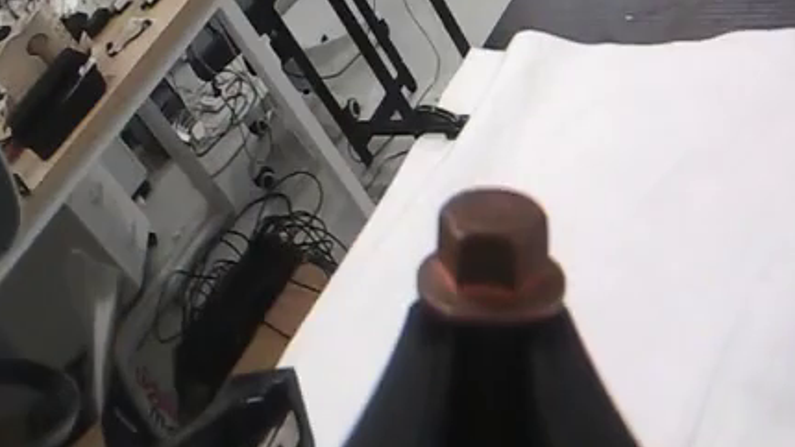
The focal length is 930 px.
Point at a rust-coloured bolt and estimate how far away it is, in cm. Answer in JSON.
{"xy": [492, 272], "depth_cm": 10.9}
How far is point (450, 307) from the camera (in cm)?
10.8
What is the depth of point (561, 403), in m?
0.10
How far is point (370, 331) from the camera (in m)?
0.62
